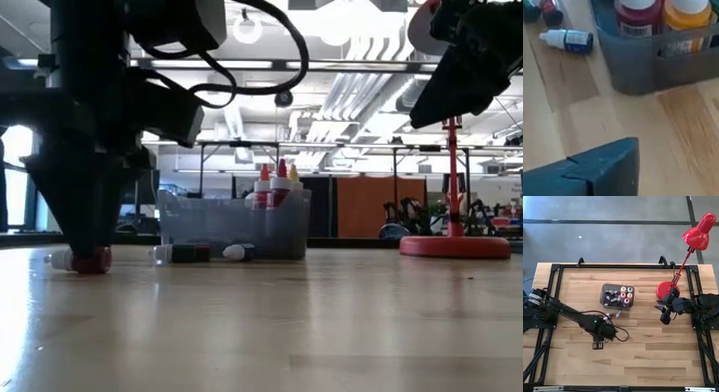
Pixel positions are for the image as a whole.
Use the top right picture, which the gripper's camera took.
Kindly provide the distance between the spot at pixel [570, 103] and the grey bin at [679, 47]. Report lengths in meters. -> 0.110
Kindly provide the distance between the spot at pixel [568, 36] and the spot at pixel [674, 54]. Report lengths in meters. -> 0.114
Kindly provide the distance between the spot at pixel [584, 12] and the spot at pixel [564, 105]. Report lengths in meters. -> 0.111
Kindly provide the distance between the spot at pixel [717, 23] and the spot at pixel [683, 163]. Report lengths in meters. -> 0.111
Where along the depth axis is the spot at pixel [683, 163], counting from the camera, in meters? -> 0.277
The grey bin at [679, 47] — depth, in meters? -> 0.253
